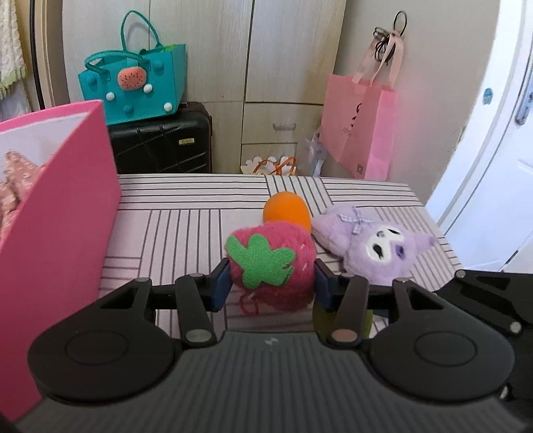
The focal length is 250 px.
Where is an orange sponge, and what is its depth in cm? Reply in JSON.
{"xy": [286, 208], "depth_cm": 21.5}
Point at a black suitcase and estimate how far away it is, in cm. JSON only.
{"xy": [163, 147], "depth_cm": 69.1}
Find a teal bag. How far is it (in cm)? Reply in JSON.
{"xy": [133, 83], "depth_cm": 54.1}
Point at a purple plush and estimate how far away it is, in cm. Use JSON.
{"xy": [376, 246], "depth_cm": 19.1}
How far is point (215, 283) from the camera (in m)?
0.111
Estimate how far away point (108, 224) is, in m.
0.197
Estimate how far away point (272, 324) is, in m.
0.168
